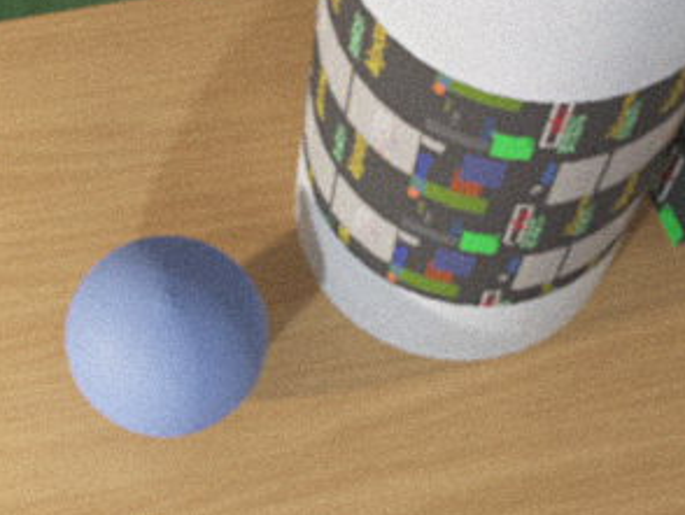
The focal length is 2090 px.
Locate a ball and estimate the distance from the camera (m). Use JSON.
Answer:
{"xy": [166, 336], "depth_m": 0.501}

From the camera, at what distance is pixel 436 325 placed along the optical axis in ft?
1.75

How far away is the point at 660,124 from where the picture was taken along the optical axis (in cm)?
44.5

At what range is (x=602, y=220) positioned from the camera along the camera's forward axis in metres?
0.48

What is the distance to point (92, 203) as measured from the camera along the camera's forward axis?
566 mm

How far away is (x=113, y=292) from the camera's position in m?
0.51

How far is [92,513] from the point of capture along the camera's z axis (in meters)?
0.53

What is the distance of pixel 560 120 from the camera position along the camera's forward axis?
42.0cm

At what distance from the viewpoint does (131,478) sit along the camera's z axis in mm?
538
